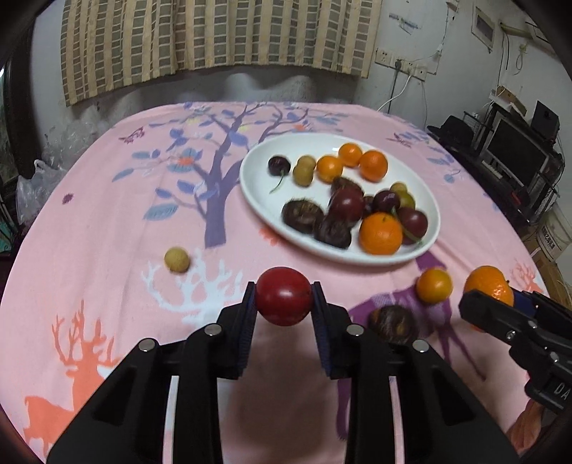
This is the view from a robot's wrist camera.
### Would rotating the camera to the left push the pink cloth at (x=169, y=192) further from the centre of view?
No.

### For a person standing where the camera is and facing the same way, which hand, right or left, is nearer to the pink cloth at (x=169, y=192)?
Left.

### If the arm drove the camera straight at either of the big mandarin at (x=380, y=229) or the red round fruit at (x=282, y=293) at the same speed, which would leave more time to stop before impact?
The big mandarin.

